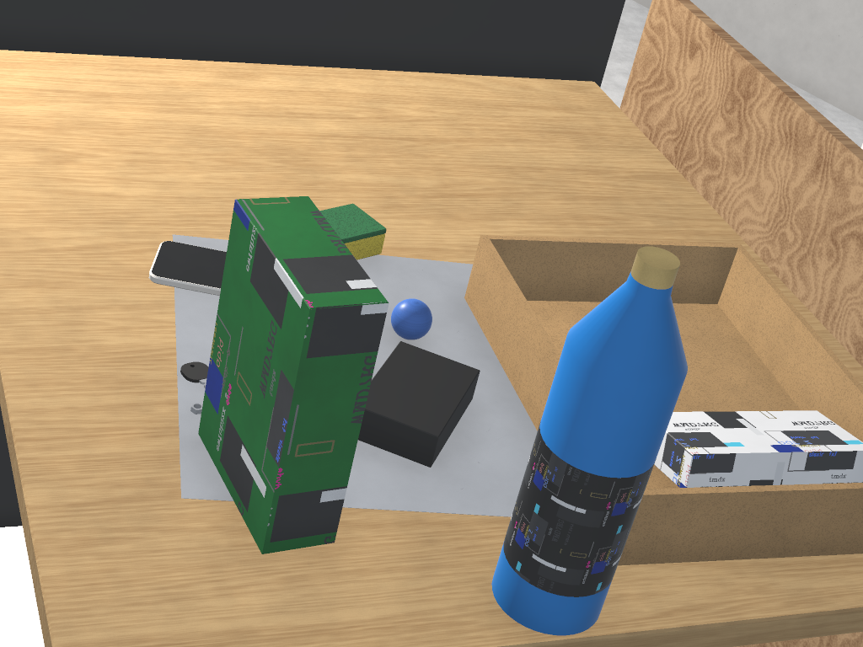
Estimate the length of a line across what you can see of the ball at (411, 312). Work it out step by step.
Physical span ≈ 3.9 cm
Edges: (411, 298), (411, 339)
Apparent span = 339 − 298 = 41 px
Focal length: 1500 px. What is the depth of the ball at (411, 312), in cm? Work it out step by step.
Depth = focal length × physical span ÷ apparent span = 1500 × 3.9 ÷ 41 = 142.7 cm
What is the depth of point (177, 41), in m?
1.872
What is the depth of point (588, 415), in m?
1.043
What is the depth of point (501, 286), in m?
1.447
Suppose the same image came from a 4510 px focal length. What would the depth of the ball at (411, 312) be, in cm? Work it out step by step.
Depth = focal length × physical span ÷ apparent span = 4510 × 3.9 ÷ 41 = 429.0 cm
